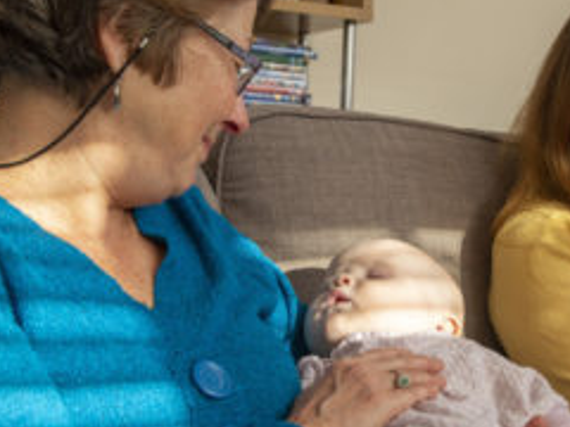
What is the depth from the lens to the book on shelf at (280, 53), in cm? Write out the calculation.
Edges: (251, 48), (316, 58)
Actual size parallel to the image plane ≈ 17.7 cm
Size in the image = sqrt((316 - 251)^2 + (58 - 48)^2) = 66 px
Focal length ≈ 910 px
Depth = focal length * actual size / size in the image = 910 * 17.7 / 66 = 244.0 cm
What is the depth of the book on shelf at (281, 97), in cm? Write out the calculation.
Edges: (244, 97), (311, 97)
Actual size parallel to the image plane ≈ 18.0 cm
Size in the image = 311 - 244 = 67 px
Depth = focal length * actual size / size in the image = 910 * 18.0 / 67 = 244.5 cm
